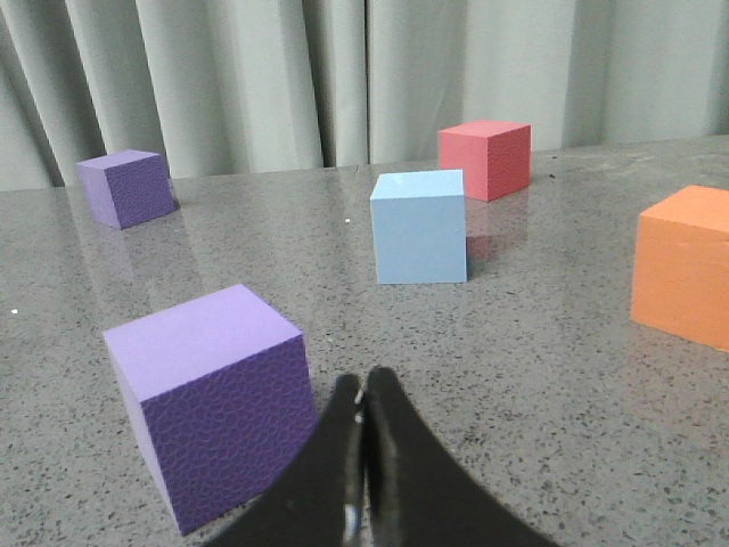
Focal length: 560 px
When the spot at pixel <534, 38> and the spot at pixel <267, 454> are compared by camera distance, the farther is the spot at pixel <534, 38>.
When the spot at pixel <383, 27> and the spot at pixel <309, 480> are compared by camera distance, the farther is the spot at pixel <383, 27>.
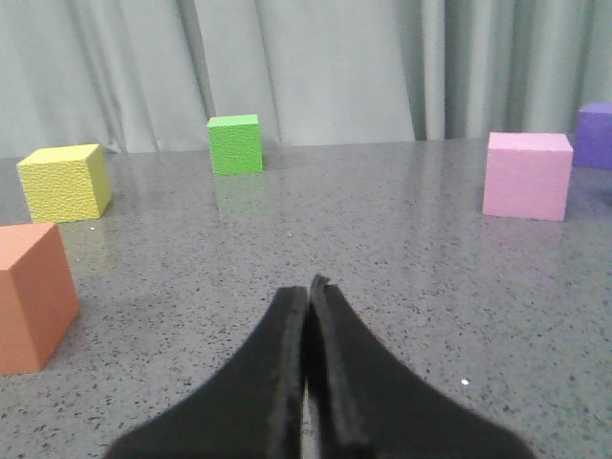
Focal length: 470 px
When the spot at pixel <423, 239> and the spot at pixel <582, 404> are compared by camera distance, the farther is the spot at pixel <423, 239>.
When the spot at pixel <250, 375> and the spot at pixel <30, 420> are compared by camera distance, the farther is the spot at pixel <30, 420>.
